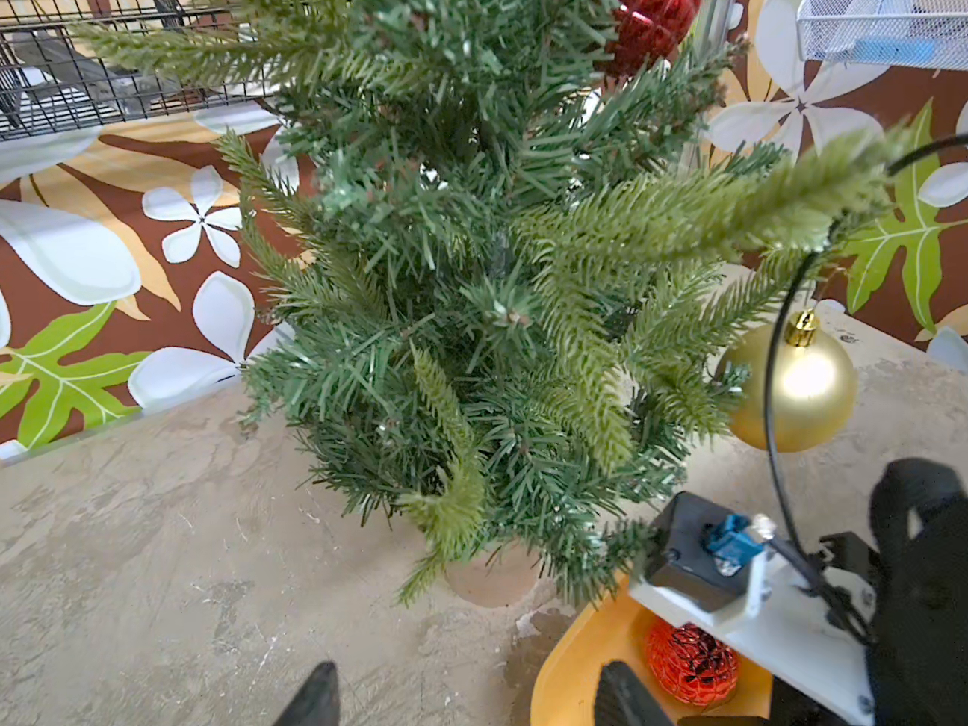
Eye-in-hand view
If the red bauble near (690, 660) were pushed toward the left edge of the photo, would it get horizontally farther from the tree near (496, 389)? no
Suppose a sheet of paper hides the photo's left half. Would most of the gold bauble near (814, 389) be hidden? no
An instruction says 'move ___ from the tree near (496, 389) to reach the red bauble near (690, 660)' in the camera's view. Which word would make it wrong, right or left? left
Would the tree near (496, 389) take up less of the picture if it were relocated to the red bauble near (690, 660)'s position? yes
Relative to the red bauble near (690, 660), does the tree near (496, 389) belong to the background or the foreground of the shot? the foreground
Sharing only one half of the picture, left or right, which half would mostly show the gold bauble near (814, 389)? right
